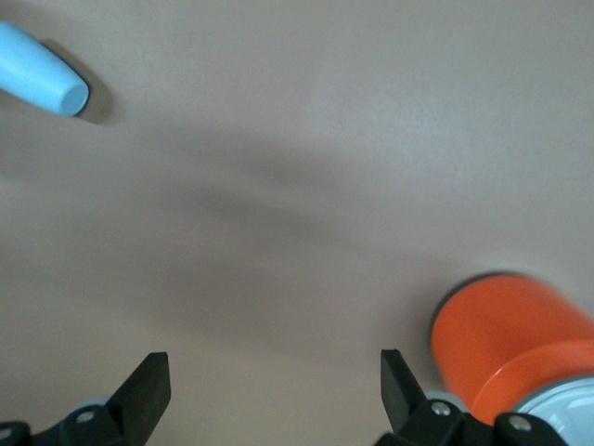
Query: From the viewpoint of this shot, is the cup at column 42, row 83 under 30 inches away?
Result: yes
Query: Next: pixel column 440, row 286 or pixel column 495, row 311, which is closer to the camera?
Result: pixel column 495, row 311
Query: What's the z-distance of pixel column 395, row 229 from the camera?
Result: about 18.4 inches
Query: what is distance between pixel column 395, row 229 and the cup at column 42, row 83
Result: about 18.9 inches
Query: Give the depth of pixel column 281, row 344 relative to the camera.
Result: about 20.8 inches
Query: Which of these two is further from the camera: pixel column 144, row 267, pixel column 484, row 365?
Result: pixel column 144, row 267
